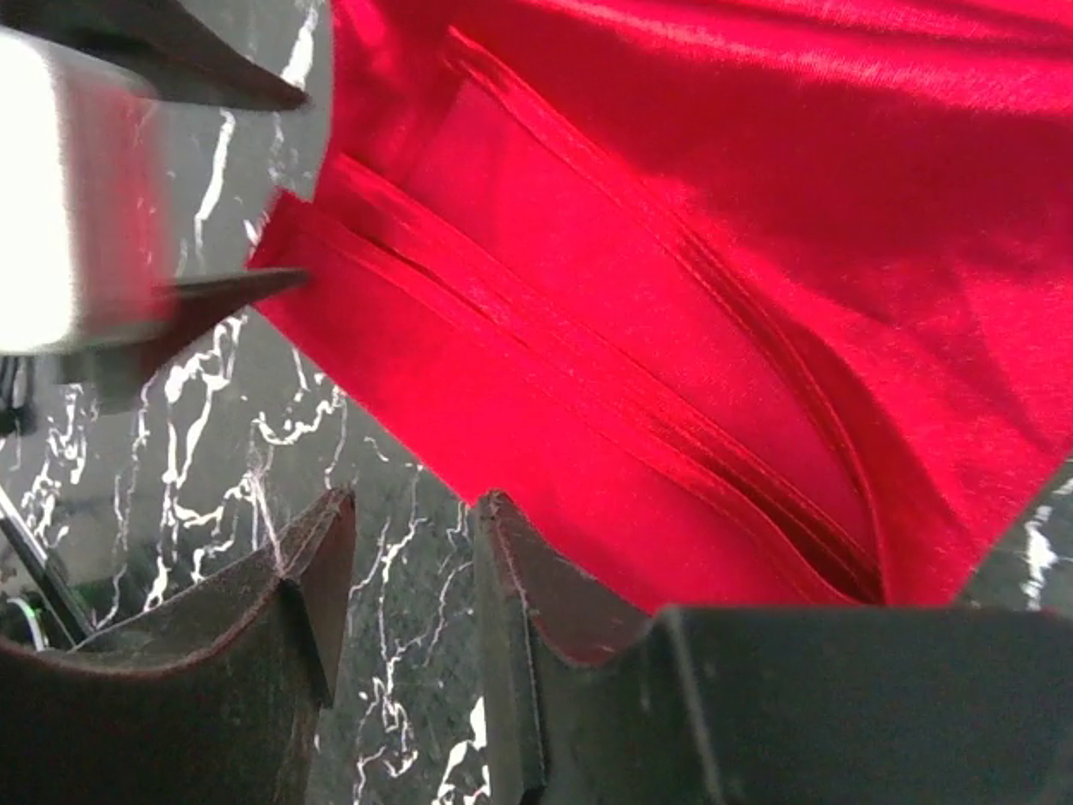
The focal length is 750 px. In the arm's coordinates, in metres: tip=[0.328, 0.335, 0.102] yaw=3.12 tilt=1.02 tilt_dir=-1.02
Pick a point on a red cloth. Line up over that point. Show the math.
Red cloth: at (732, 248)
Spot straight below the gripper: (610, 464)
Error right in the picture: about 0.033 m
Error up in the picture: about 0.057 m
Picture right, in the arm's axes = (cos(yaw), sin(yaw)) = (cos(3.12), sin(3.12)) = (-1.000, 0.022)
Picture up, in the arm's axes = (-sin(yaw), cos(yaw)) = (-0.022, -1.000)
Move = error right * picture right + error up * picture up = 0.033 * (-1.000, 0.022) + 0.057 * (-0.022, -1.000) = (-0.034, -0.056) m
Goal = tip + move = (0.328, 0.335) + (-0.034, -0.056) = (0.294, 0.279) m
Length of the move = sqrt((-0.034)^2 + (-0.056)^2) = 0.066 m
Lined up to begin with (within 0.02 m)? 0.066 >= 0.02, so no
